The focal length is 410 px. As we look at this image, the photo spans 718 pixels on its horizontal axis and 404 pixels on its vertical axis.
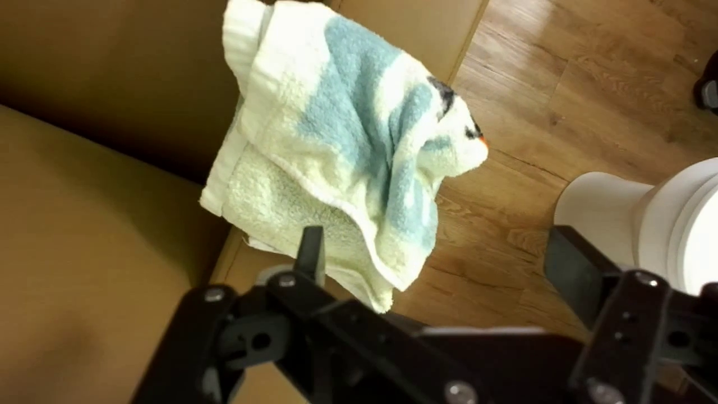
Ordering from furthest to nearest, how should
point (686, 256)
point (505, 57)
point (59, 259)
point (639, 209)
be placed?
point (505, 57), point (639, 209), point (686, 256), point (59, 259)

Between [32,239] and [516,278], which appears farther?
[516,278]

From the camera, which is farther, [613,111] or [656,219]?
[613,111]

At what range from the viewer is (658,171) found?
1140 mm

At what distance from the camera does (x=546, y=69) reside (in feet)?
3.390

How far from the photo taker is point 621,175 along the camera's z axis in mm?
1121

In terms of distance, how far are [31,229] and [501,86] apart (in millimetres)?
984

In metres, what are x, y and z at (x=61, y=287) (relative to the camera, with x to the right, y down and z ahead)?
(-0.181, 0.051, 0.248)

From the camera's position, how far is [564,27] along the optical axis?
102.4 centimetres

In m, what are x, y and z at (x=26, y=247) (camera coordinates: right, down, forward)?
(-0.211, 0.028, 0.259)

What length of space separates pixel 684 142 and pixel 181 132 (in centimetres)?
128.3

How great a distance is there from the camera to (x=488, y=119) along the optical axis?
3.364 feet

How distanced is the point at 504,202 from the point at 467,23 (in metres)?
0.840

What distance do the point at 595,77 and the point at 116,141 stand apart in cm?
108.9

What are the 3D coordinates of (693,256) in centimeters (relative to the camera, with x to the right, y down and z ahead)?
(52.6, 8.5, 65.3)

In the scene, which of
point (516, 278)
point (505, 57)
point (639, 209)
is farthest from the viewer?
point (516, 278)

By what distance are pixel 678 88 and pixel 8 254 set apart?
1.412m

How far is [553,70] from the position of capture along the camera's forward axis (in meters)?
1.038

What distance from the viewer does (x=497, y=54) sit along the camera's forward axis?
1003 millimetres

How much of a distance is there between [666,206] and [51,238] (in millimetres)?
835

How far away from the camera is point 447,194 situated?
1039 mm

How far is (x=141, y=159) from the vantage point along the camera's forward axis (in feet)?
1.740

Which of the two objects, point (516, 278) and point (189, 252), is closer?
point (189, 252)
